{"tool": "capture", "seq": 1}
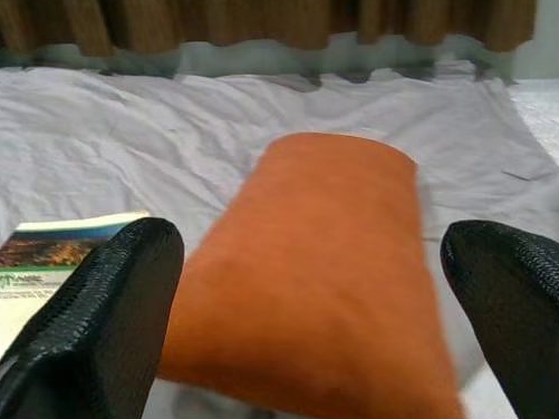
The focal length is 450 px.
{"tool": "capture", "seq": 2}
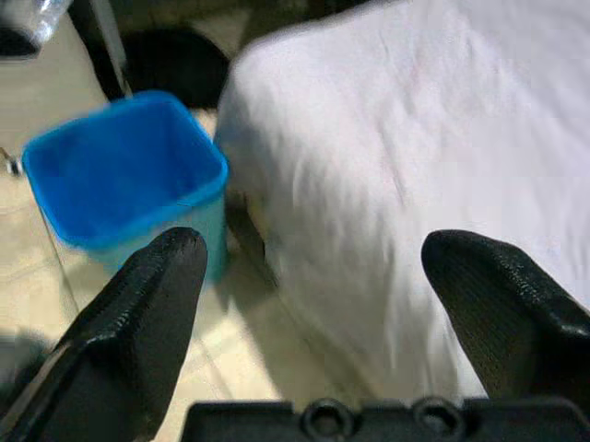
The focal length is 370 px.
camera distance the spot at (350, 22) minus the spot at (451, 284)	17.8 inches
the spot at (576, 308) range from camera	2.5 inches
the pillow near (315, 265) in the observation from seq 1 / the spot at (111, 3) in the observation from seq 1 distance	37.6 inches
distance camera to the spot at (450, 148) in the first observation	29.9 inches
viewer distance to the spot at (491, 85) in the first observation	38.4 inches
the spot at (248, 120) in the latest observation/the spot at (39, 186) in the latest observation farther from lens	the spot at (39, 186) in the latest observation
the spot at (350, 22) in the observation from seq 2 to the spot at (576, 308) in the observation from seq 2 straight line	22.5 inches
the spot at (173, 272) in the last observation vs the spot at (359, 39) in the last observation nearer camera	the spot at (173, 272) in the last observation
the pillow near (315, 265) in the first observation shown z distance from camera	13.0 inches
